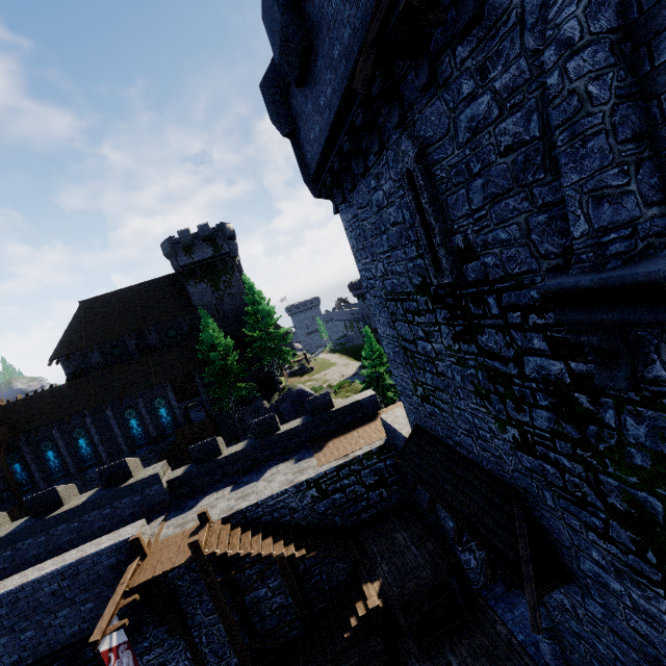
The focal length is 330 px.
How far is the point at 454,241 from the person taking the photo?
573 centimetres

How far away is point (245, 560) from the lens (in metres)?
13.1

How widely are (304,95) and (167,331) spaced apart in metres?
34.8

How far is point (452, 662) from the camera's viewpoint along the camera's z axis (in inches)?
353

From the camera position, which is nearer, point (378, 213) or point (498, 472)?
point (498, 472)

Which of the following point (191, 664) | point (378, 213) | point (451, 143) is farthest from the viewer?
point (191, 664)

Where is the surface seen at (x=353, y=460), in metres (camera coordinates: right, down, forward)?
(0.85, 5.31, 13.88)

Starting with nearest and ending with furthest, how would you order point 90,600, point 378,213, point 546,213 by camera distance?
point 546,213 < point 378,213 < point 90,600

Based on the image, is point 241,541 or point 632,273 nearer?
point 632,273

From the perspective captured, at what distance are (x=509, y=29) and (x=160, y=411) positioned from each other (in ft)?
129

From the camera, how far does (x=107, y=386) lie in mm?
34312

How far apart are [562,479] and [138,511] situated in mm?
16845

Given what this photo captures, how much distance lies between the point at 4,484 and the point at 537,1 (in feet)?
157

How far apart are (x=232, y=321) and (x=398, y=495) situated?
30.1 metres

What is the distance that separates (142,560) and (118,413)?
27.6 meters

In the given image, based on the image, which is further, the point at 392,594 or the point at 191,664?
the point at 191,664

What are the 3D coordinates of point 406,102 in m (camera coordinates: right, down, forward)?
(1.24, -3.89, 5.62)

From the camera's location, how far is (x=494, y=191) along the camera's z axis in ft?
14.9

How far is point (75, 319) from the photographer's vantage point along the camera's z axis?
37.2 meters

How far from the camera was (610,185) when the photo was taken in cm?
308

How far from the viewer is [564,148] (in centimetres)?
329

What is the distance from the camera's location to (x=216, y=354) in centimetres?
3181

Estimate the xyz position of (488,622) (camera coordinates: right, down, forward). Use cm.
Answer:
(449, 836, 961)
